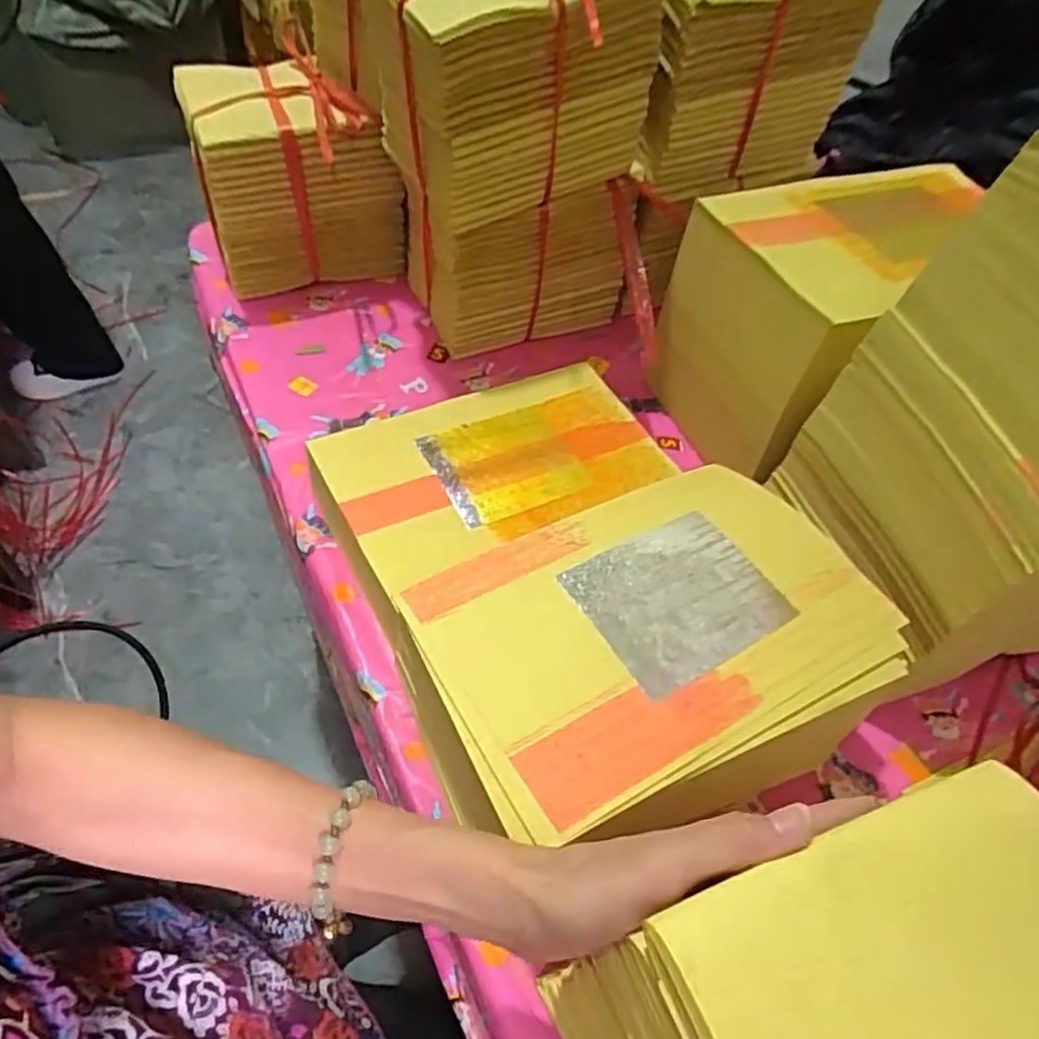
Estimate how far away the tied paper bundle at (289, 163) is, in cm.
62.6
